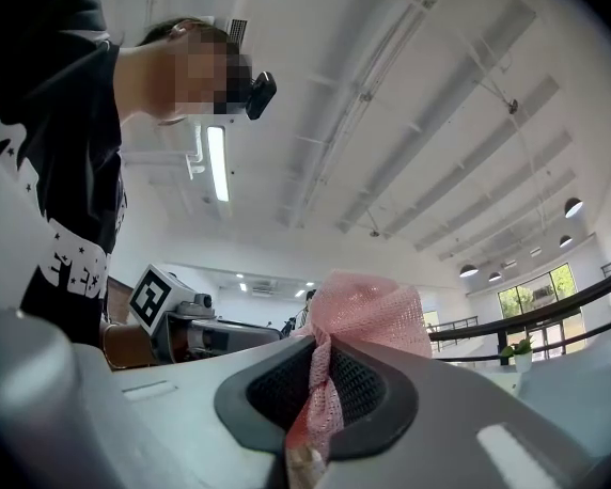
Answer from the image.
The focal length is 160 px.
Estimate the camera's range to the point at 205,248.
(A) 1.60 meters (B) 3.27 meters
(B)
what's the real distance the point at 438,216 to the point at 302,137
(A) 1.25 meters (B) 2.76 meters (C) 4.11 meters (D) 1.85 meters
(C)
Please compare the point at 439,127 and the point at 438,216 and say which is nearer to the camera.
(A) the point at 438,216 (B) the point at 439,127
(B)
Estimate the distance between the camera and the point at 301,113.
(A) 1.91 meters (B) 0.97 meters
(A)
